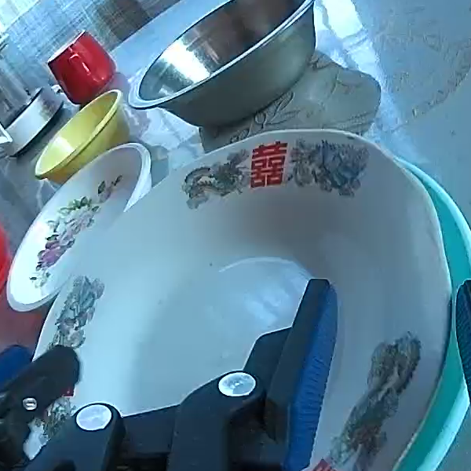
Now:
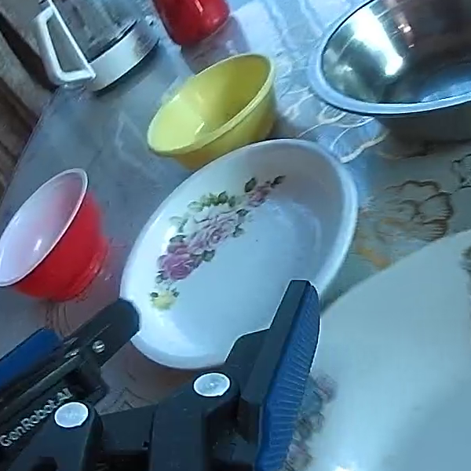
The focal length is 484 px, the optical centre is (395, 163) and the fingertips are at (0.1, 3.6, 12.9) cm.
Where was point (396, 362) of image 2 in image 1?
[142, 270]
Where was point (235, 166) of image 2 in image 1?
[90, 175]
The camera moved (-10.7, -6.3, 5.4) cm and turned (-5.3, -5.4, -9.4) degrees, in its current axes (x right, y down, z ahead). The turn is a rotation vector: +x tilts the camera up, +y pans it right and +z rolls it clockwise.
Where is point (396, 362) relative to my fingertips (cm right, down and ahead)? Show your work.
Same point in image 1: (142, 270)
Lens distortion: too large to triangulate
Depth ~ 16.3 cm
Right of the camera ~ 0.0 cm
Down from the camera ~ 7.1 cm
From the fingertips = (right, down, depth) - fingertips = (0.0, 7.1, 16.3) - (0.1, 3.6, 12.9) = (-0.1, 3.5, 3.4) cm
Is that point where the fingertips would close? no
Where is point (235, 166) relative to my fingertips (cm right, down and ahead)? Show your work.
Same point in image 1: (90, 175)
Lens distortion: too large to triangulate
Depth ~ 30.4 cm
Right of the camera ~ -10.4 cm
Down from the camera ~ 0.2 cm
From the fingertips = (right, down, depth) - fingertips = (-10.4, 0.2, 30.4) - (0.1, 3.6, 12.9) = (-10.5, -3.4, 17.5) cm
Is that point where the fingertips would close? no
